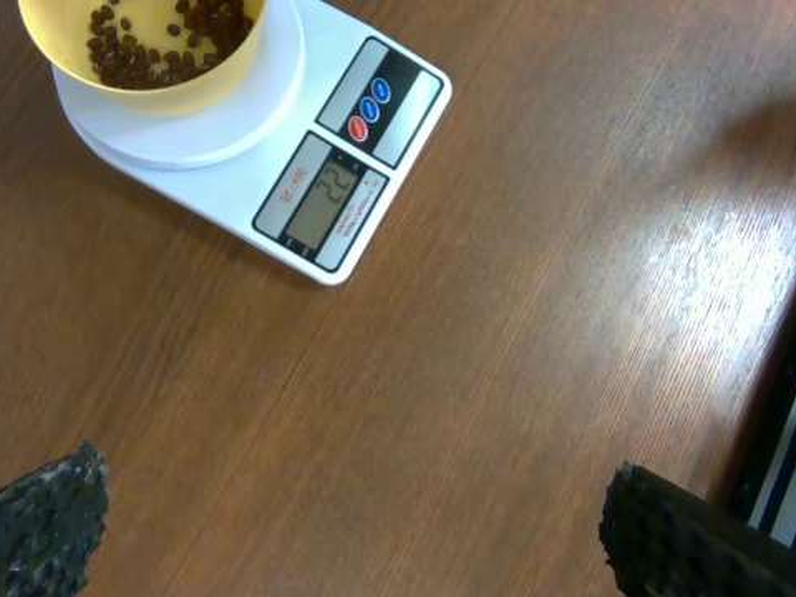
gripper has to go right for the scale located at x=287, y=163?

No.

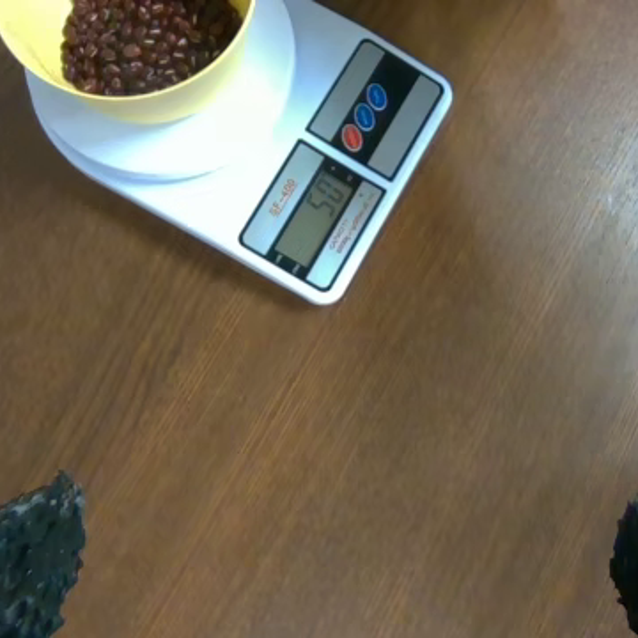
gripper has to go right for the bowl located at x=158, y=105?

No.

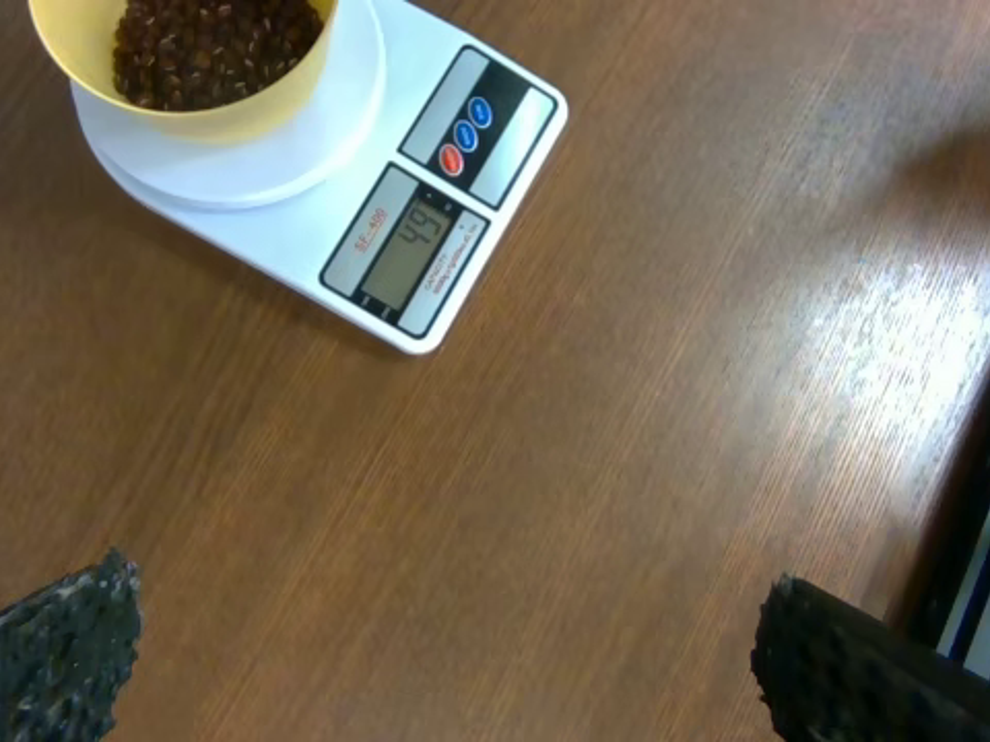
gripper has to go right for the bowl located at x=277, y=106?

No.

